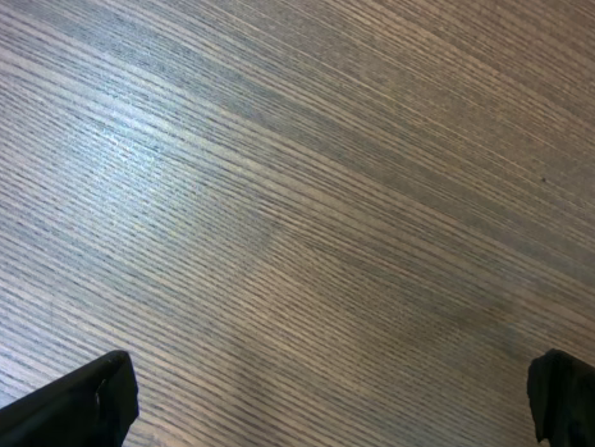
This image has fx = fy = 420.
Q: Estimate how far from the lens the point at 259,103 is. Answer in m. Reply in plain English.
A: From the lens, the point at 259,103 is about 0.172 m away.
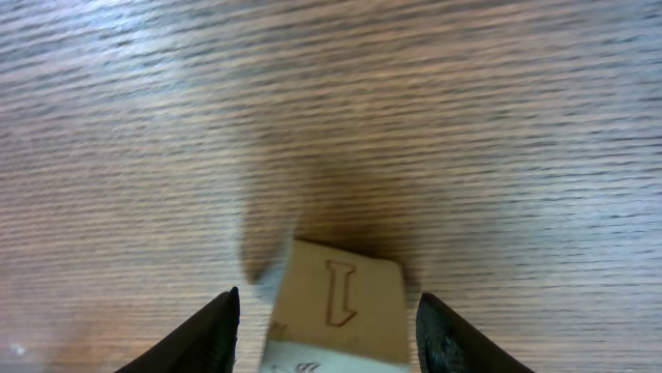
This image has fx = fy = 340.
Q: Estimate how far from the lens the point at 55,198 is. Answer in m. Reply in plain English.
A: From the lens, the point at 55,198 is about 0.092 m away.
